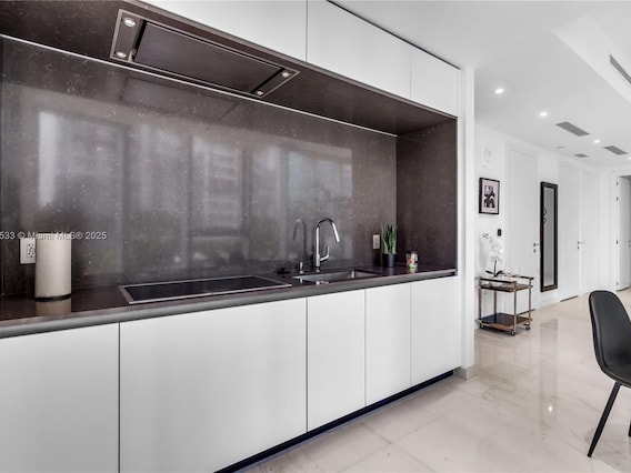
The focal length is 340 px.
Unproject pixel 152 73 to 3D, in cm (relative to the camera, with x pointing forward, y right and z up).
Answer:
(189, -90, 90)

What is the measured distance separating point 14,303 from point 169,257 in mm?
709

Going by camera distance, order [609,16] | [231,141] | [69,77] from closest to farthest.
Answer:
[69,77]
[231,141]
[609,16]

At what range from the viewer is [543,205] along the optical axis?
16.9ft

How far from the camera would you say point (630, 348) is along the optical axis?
1877 mm

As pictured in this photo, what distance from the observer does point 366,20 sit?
205 cm

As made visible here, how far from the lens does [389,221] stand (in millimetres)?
3067

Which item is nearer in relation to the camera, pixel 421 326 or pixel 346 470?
pixel 346 470

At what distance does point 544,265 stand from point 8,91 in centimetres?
617

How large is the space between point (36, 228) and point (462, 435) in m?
2.47

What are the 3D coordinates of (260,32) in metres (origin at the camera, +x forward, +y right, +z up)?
(1.63, -0.26, 0.97)

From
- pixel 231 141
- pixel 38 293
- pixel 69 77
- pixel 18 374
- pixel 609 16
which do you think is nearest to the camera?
pixel 18 374

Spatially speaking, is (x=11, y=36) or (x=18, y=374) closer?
(x=18, y=374)

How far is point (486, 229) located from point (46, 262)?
14.0 ft

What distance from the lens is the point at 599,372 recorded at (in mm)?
2754

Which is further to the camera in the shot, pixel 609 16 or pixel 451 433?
pixel 609 16

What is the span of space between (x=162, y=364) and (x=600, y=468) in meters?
2.12

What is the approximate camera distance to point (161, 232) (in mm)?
1943

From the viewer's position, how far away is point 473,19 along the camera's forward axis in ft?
6.68

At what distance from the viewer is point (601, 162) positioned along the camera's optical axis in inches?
244

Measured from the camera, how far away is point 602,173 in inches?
267

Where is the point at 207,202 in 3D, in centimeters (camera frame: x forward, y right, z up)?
(209, -66, 21)

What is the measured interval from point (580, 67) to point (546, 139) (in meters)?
2.29
